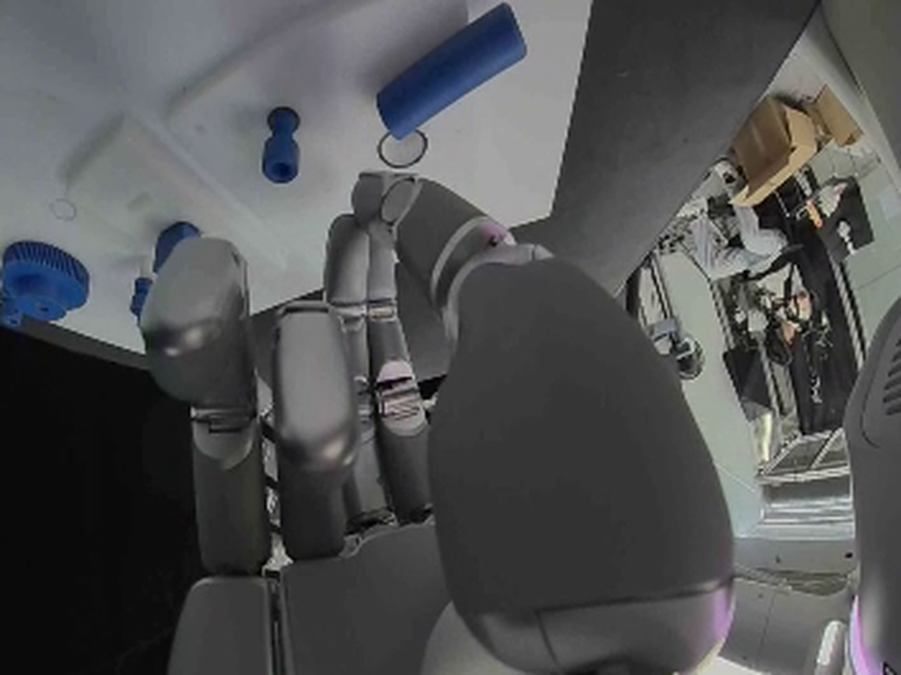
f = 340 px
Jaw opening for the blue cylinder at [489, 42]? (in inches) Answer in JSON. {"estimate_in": 0.6}
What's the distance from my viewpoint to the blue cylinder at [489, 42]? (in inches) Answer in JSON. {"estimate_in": 3.7}
